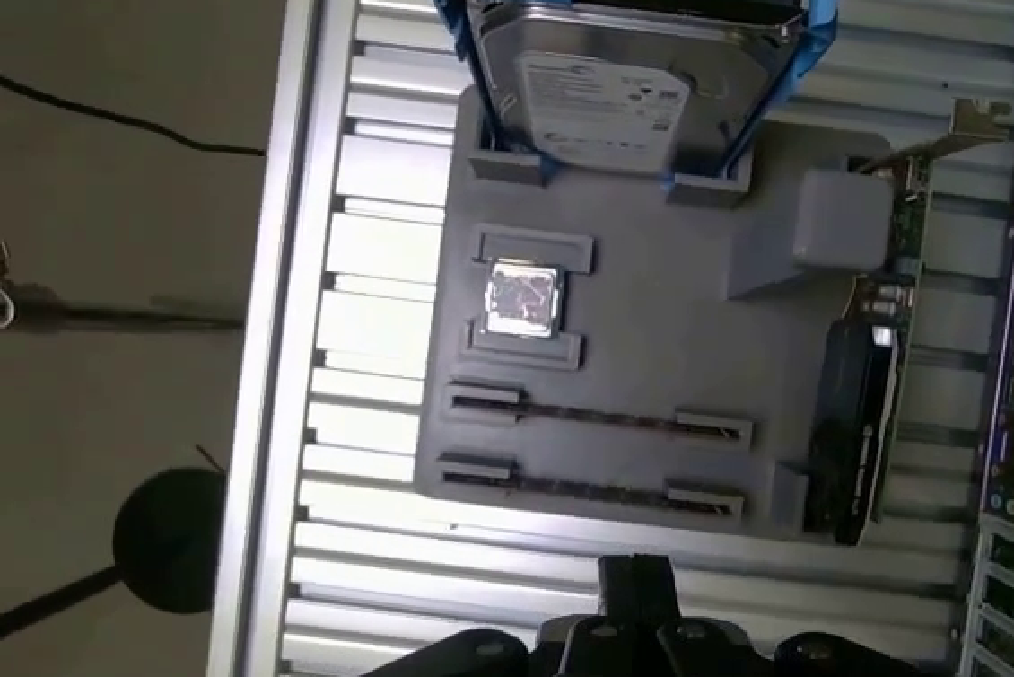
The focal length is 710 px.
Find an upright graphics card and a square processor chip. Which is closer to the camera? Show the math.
Upright graphics card: pixel (860, 422), depth ≈ 28.0 cm
Square processor chip: pixel (526, 295), depth ≈ 34.0 cm
Compare the depths: 28.0 < 34.0
Closer to the camera: upright graphics card
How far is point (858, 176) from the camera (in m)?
0.214
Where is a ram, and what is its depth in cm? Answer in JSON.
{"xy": [596, 415], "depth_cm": 35.1}
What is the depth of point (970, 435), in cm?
36.2
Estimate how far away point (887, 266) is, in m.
0.288
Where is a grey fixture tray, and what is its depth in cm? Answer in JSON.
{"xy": [663, 329], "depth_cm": 35.1}
